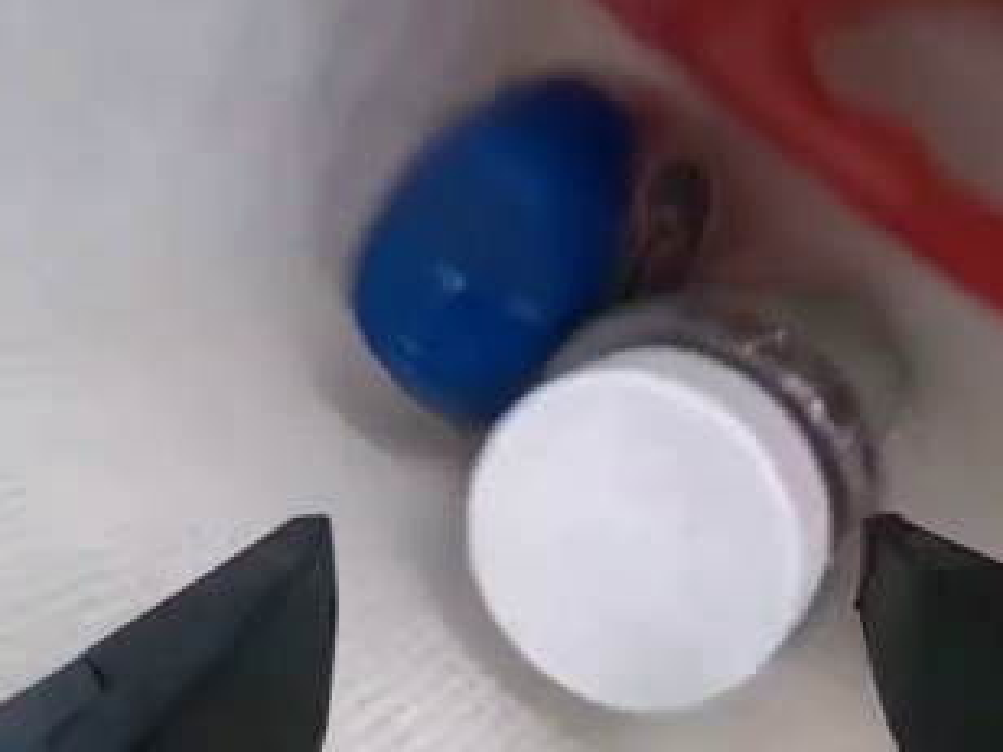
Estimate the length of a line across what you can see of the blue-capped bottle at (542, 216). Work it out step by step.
Physical span: about 6.1 cm
Endpoints: (370, 350), (640, 141)
Span in the image = sqrt((640 - 370)^2 + (350 - 141)^2) = 341 px
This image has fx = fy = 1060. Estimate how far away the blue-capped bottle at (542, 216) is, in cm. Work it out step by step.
Distance from the camera = focal length * physical span / span in the image = 1060 * 6.1 / 341 = 19.0 cm
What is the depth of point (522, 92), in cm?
19.1
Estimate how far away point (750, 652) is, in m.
0.15
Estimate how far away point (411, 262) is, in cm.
18.4
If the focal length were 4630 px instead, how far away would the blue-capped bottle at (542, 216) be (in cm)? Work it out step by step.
Distance from the camera = focal length * physical span / span in the image = 4630 * 6.1 / 341 = 82.8 cm
